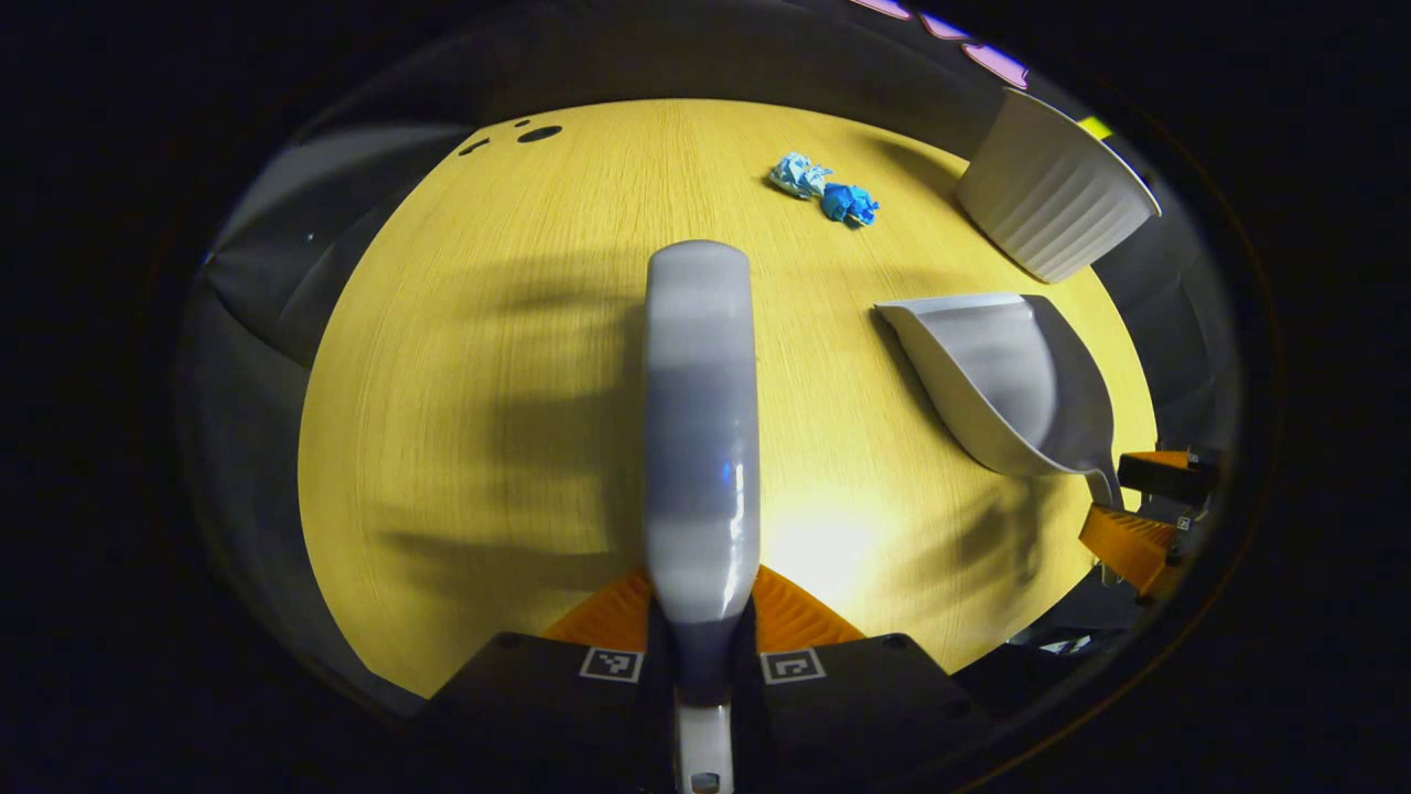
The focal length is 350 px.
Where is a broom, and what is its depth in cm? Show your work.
Location: (702, 430)
Opposite edges: (645, 517), (760, 517)
Span in pixels = 760 - 645 = 115 px
Real span ~ 3.8 cm
Depth = focal length * real span / span in pixels = 350 * 3.8 / 115 = 11.6 cm
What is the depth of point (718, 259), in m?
0.126
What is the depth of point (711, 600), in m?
0.097
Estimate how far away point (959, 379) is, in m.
0.168
